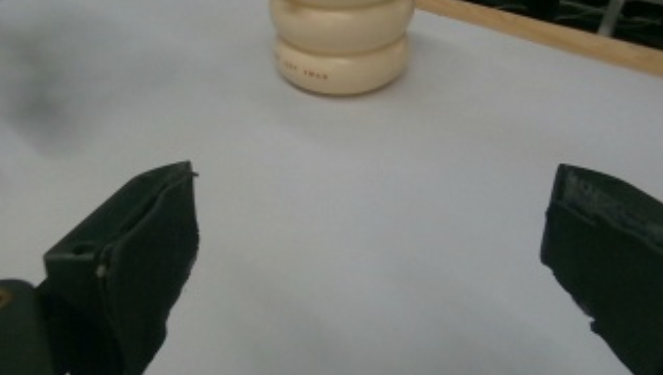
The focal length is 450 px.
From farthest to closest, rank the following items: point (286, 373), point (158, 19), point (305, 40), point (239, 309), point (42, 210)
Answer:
1. point (158, 19)
2. point (305, 40)
3. point (42, 210)
4. point (239, 309)
5. point (286, 373)

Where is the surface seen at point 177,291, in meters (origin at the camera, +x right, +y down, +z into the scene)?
(-0.029, 0.019, 0.085)

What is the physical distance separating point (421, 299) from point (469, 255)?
3.6 centimetres

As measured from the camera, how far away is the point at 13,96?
0.33 meters

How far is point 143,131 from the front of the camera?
0.29m

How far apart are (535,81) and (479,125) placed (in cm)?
7.8

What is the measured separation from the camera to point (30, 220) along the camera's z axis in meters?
0.24

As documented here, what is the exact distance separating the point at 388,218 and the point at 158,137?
15.9 cm

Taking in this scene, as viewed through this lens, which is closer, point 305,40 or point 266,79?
point 305,40

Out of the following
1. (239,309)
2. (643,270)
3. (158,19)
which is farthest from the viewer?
(158,19)

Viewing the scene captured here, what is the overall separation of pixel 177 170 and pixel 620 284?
81 millimetres

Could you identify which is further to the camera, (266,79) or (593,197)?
(266,79)

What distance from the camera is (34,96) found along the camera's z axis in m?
0.33

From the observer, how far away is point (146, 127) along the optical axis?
29.8 centimetres

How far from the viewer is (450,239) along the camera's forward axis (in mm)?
227

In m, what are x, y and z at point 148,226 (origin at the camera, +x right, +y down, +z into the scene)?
(-0.030, 0.006, 0.073)

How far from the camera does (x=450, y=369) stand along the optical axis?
0.591 feet

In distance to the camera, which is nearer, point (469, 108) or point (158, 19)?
point (469, 108)

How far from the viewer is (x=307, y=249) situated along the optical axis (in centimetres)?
22.4

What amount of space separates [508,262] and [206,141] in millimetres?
190

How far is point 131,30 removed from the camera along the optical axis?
0.41 meters

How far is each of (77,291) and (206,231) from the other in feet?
0.57

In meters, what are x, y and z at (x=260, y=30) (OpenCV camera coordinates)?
(-0.066, -0.144, 0.405)
